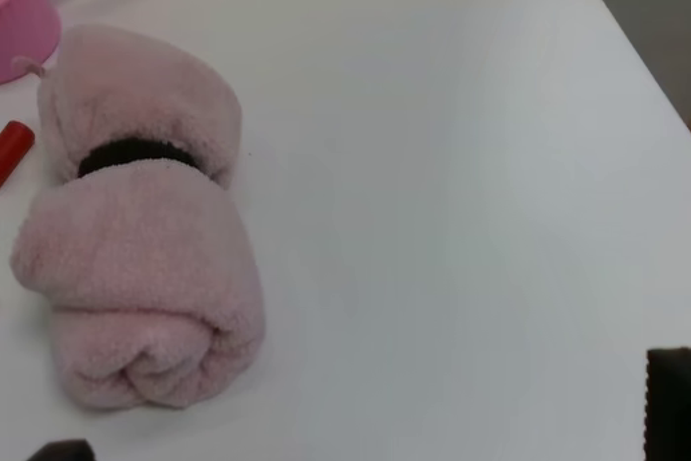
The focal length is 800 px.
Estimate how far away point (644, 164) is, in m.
0.445
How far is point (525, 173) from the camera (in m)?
0.440
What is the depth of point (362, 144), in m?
0.453
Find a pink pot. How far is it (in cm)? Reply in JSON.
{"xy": [30, 23], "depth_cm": 47.8}
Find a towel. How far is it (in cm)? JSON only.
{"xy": [137, 249], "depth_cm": 33.1}
